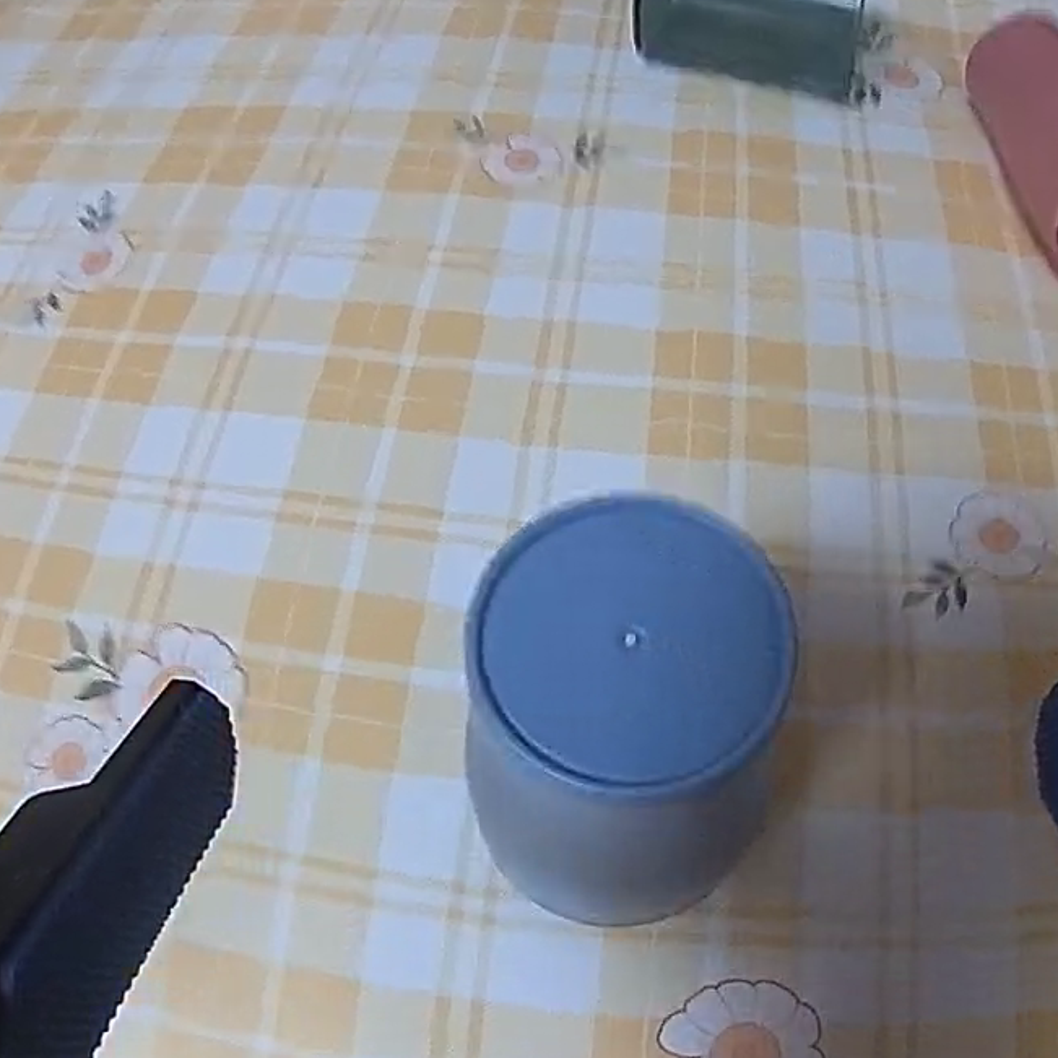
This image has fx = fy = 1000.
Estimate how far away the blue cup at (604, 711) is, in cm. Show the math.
Real size ≈ 4.8 cm
Endpoints: (467, 711), (789, 711)
Size in pixels = 789 - 467 = 322 px
Depth = focal length * real size / size in pixels = 1000 * 4.8 / 322 = 14.9 cm
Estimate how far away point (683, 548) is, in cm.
15.7
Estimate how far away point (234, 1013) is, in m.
0.188
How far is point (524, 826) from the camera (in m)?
0.164
